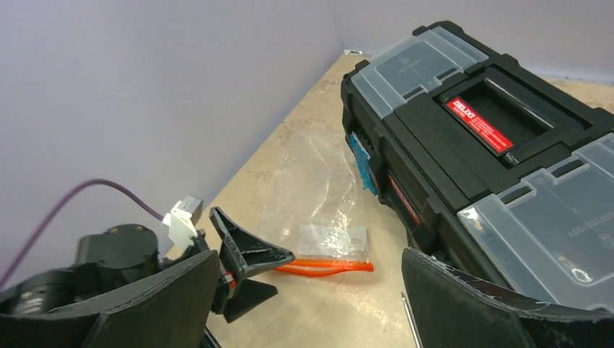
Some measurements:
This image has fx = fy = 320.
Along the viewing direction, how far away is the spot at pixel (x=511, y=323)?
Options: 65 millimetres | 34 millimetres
65 millimetres
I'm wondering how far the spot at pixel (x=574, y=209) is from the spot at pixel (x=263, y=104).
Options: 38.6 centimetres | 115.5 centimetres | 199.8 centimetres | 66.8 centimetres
66.8 centimetres
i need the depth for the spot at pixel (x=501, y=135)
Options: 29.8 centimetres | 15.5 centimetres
29.8 centimetres
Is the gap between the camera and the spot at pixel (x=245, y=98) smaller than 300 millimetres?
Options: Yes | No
No
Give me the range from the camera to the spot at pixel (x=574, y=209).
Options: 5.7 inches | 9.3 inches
9.3 inches
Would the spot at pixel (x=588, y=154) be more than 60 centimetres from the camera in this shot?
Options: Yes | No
No
